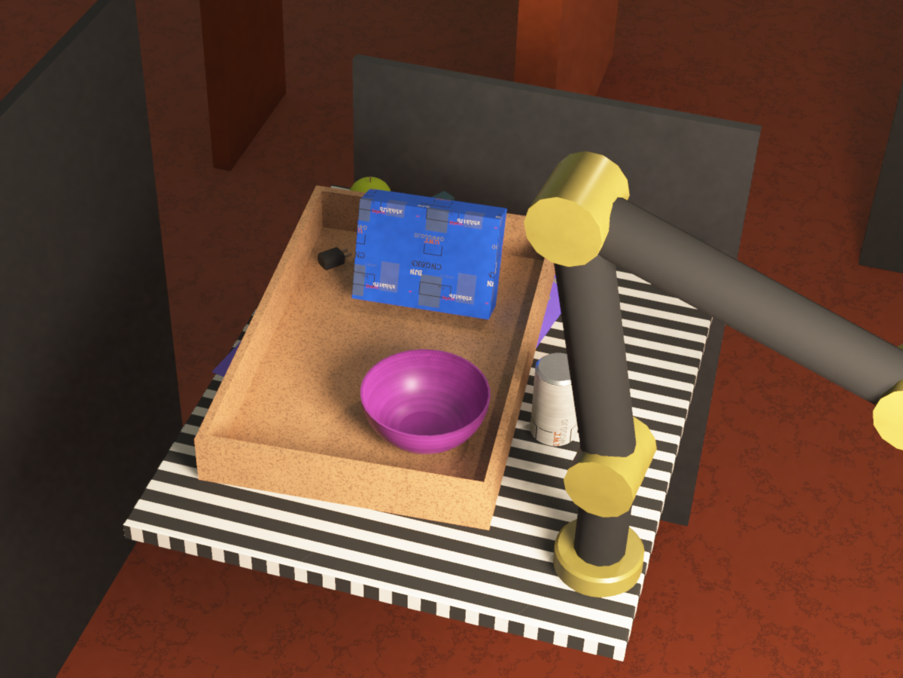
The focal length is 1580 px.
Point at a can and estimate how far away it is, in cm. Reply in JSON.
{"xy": [553, 402], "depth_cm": 215.1}
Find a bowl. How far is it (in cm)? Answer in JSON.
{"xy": [425, 400], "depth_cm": 225.4}
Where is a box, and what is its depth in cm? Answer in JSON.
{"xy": [428, 253], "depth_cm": 235.8}
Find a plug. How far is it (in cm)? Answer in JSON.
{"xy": [332, 258], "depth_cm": 248.1}
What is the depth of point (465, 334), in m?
2.383
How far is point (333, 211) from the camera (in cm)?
255.1
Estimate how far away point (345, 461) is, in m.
2.069
